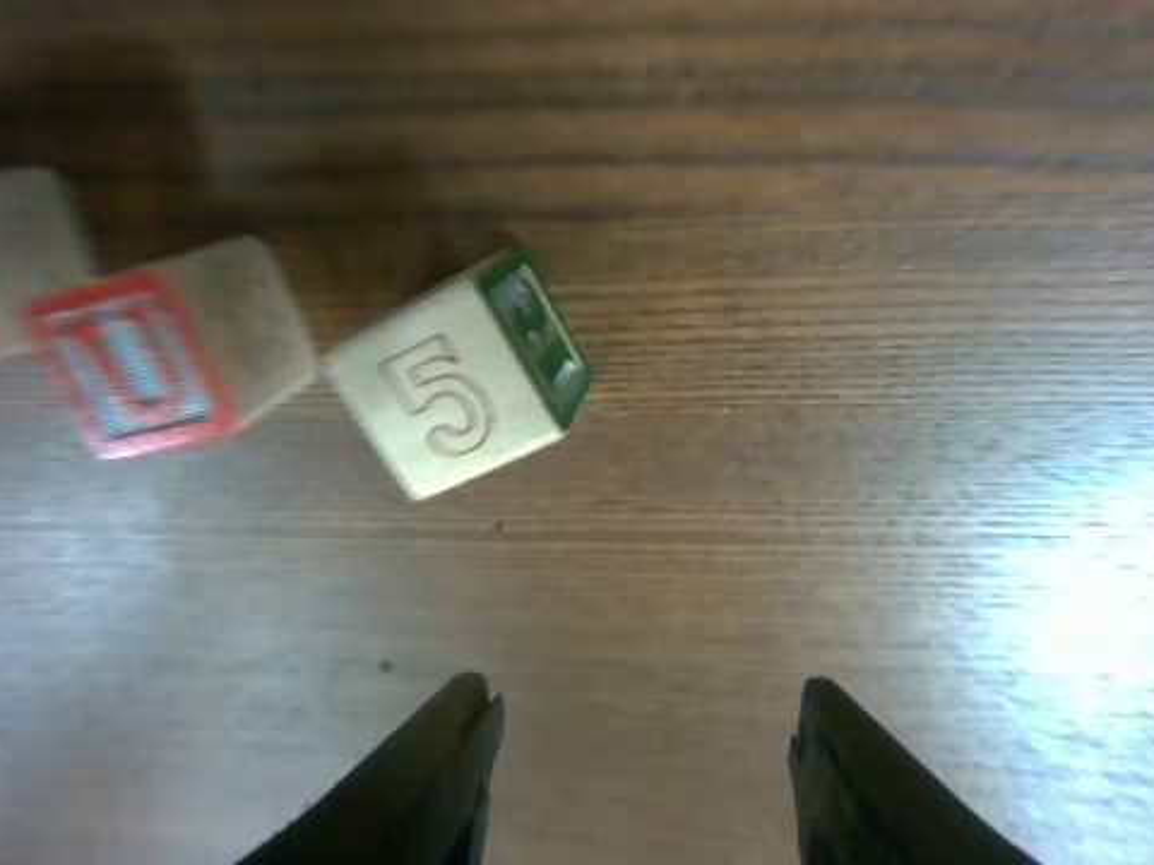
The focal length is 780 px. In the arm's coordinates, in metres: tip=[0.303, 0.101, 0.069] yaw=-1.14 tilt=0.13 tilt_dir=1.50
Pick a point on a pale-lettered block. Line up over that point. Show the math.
Pale-lettered block: pixel (174, 344)
Where the gripper would land: (682, 463)
Error right in the picture ≈ -0.086 m
Error up in the picture ≈ 0.033 m
Picture right, in the arm's axes = (cos(yaw), sin(yaw)) = (cos(-1.14), sin(-1.14)) = (0.418, -0.909)
Picture up, in the arm's axes = (-sin(yaw), cos(yaw)) = (0.909, 0.418)
Move = error right * picture right + error up * picture up = -0.086 * (0.418, -0.909) + 0.033 * (0.909, 0.418) = (-0.006, 0.092) m
Target = tip + move = (0.303, 0.101) + (-0.006, 0.092) = (0.297, 0.193) m
Distance to move = sqrt((-0.006)^2 + 0.092^2) = 0.092 m
Lined up before the move (within 0.02 m)? 0.092 >= 0.02, so no
